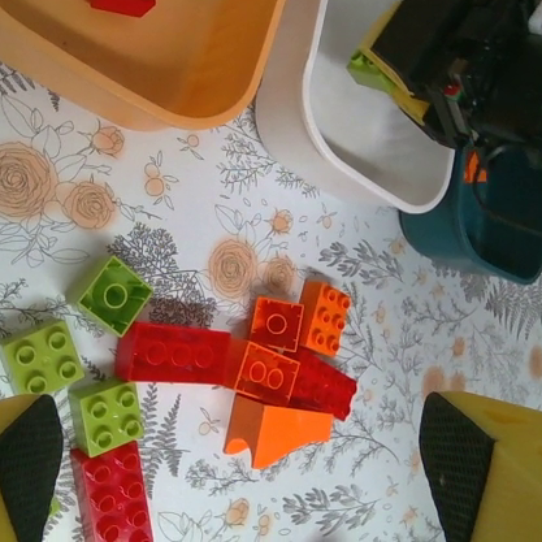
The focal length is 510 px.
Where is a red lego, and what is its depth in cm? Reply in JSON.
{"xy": [109, 477], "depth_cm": 25.9}
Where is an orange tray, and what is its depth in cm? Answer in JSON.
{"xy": [181, 66], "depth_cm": 32.1}
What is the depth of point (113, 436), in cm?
26.6
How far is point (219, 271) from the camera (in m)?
0.34
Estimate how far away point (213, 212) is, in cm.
33.5
